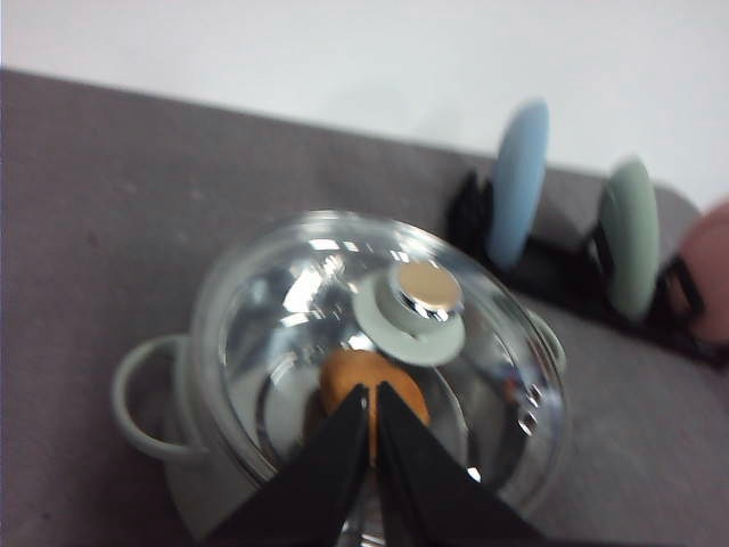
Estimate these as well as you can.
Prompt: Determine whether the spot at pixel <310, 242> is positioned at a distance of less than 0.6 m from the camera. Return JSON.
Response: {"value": true}

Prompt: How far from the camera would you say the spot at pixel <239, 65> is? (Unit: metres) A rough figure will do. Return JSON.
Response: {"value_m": 0.70}

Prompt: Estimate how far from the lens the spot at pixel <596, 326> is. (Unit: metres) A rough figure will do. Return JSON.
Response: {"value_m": 0.67}

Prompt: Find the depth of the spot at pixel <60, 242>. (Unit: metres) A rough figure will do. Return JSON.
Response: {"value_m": 0.48}

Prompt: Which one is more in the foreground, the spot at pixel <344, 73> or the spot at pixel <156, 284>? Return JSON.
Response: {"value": "spot at pixel <156, 284>"}

